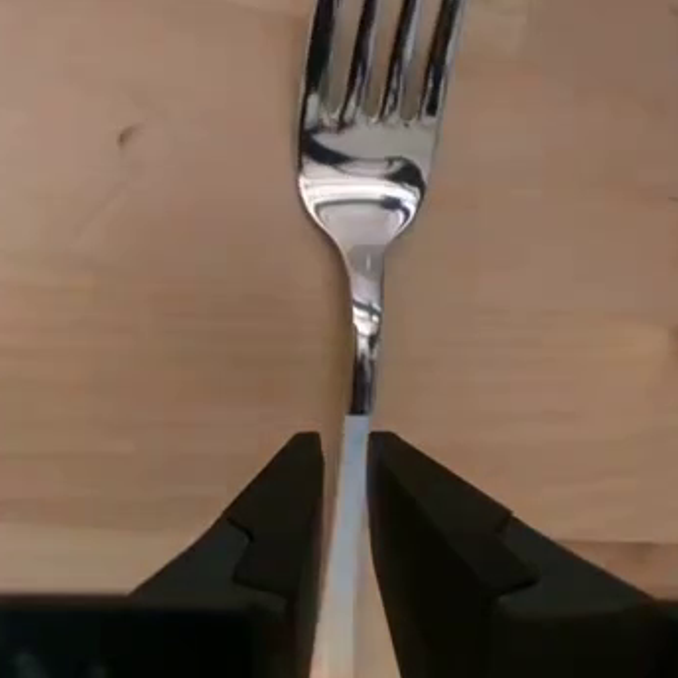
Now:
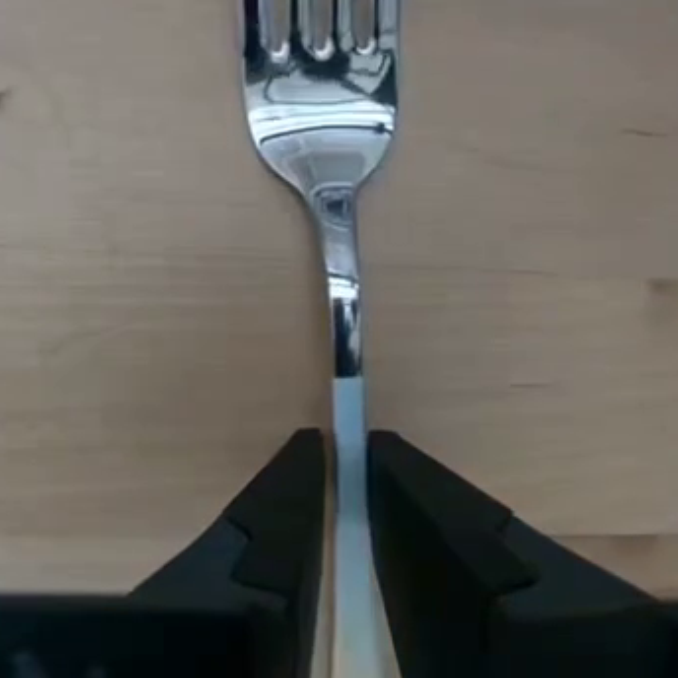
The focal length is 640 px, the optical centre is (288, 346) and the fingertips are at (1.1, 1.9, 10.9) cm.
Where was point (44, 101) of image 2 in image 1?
[163, 140]
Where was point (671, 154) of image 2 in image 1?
out of view
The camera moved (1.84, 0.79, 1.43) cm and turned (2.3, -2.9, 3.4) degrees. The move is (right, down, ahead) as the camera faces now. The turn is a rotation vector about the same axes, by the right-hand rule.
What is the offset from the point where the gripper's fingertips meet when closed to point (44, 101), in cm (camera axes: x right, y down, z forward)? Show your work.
Match in image 1: (163, 140)
Lens distortion: small
With the camera's turn undone = (163, 140) rotated by (-2.3, 2.9, -3.4) degrees = (187, 176)
Shift in x = 187 - 44 = 143 px
Pixels from centre = 187 - 288 = -101 px
Depth = (focal length × move right - pixels from centre × move ahead) / shift = (640 × 1.84 - (-101) × 1.43) / 143 = (1177.6 - (-144.43)) / 143 = 1322.03 / 143 = 9.2 cm
Right of the camera = (x - centre x) × depth / focal length = (44 - 288) × 9.2 / 640 = -3.5 cm
Down from the camera = (y - centre y) × depth / focal length = (101 - 346) × 9.2 / 640 = -3.5 cm
From the fingertips = (right, down, depth) - fingertips = (-3.5, -3.5, 9.2) - (1.1, 1.9, 10.9) = (-4.6, -5.4, -1.7) cm
Is that point where the fingertips would close? no
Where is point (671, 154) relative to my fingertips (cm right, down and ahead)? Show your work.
Match in image 1: out of view, so can't triangulate
Depth by eye ≈ 10.5 cm
Right of the camera = (x - centre x) × depth / focal length = (671 - 288) × 10.5 / 640 = 6.3 cm
Down from the camera = (y - centre y) × depth / focal length = (154 - 346) × 10.5 / 640 = -3.1 cm
From the fingertips = (right, down, depth) - fingertips = (6.3, -3.1, 10.5) - (1.1, 1.9, 10.9) = (5.2, -5.0, -0.4) cm
Is that point where the fingertips would close? no
